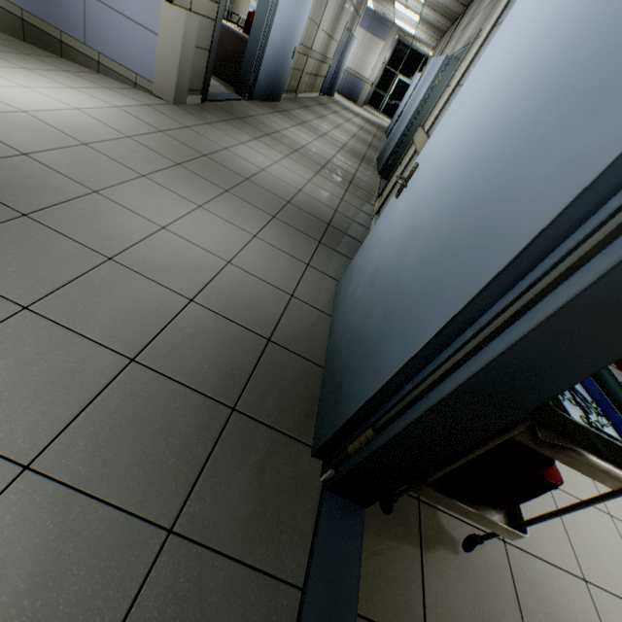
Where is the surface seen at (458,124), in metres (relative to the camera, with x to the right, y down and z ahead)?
(0.69, -0.88, 1.46)

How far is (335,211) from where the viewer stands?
150 inches

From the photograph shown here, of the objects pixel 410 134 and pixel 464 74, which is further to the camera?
pixel 410 134

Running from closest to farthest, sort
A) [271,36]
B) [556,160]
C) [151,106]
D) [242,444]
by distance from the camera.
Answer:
[556,160] < [242,444] < [151,106] < [271,36]

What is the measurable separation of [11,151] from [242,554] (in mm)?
2726

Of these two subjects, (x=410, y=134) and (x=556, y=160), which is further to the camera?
(x=410, y=134)

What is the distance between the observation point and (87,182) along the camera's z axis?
215cm

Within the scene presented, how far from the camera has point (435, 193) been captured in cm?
135

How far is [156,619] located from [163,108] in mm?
4610

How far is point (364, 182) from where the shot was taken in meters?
5.43

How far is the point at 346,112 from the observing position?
459 inches

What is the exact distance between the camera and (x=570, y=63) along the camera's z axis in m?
0.84

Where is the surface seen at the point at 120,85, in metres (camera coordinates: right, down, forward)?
(-2.40, -2.83, 3.90)

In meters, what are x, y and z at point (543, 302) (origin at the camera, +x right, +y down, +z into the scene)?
(0.53, -0.02, 0.71)

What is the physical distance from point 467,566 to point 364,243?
6.05 feet

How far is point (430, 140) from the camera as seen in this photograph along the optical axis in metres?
1.79

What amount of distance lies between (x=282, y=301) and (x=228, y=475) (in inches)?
45.7

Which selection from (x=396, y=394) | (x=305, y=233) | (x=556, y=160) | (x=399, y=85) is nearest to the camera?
(x=556, y=160)

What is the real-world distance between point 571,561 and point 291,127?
670 cm

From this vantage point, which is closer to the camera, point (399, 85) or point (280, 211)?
point (280, 211)

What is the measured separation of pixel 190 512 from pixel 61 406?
0.62 metres

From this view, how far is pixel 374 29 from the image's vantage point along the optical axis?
14008mm

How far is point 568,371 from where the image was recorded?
2.43ft
